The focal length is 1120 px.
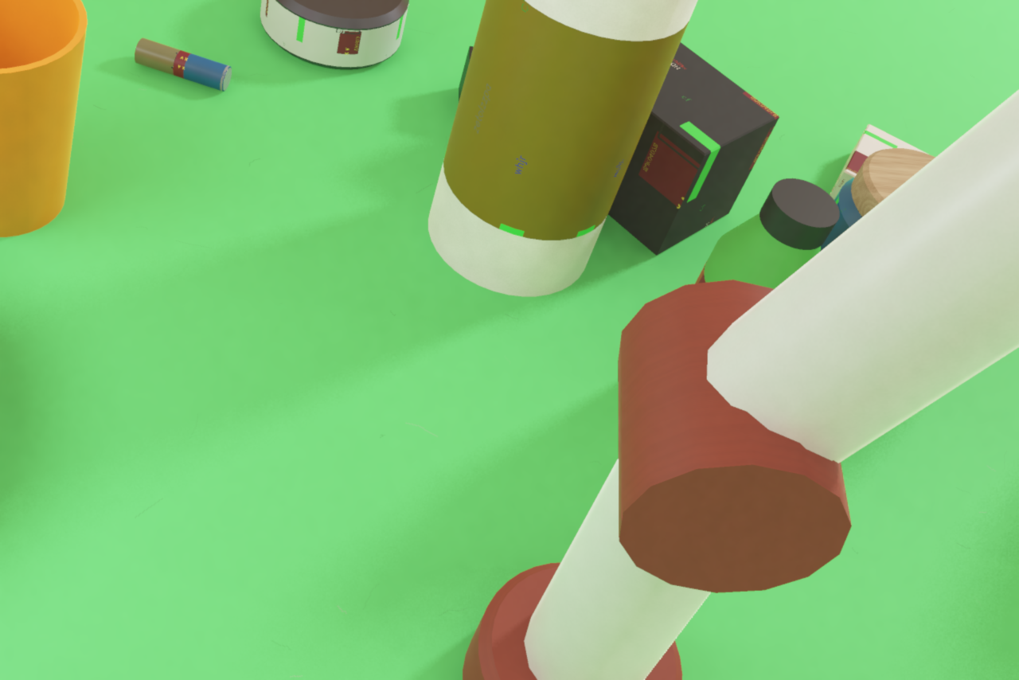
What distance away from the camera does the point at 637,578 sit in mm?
332

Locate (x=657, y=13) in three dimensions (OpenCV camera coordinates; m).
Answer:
(0.060, -0.132, 0.457)

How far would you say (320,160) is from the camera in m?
0.603

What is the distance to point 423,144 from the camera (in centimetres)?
63.3

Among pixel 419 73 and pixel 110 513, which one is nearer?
pixel 110 513

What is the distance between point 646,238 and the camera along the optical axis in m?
0.618

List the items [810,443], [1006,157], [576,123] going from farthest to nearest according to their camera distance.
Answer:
[576,123] → [810,443] → [1006,157]

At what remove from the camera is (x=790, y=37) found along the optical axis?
2.689ft

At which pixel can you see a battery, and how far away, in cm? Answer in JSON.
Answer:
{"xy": [182, 64], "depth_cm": 60.9}

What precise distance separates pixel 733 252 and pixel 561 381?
10.8cm

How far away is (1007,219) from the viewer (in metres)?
0.231

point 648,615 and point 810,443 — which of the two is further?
point 648,615

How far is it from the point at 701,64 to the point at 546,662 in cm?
36.6

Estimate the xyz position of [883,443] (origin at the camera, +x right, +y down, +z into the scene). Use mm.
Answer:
(188, 52, 567)

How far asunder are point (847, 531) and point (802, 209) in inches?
8.15

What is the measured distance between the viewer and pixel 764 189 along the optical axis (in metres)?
0.686

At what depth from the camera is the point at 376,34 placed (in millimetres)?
647

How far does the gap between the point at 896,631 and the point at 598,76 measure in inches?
10.76
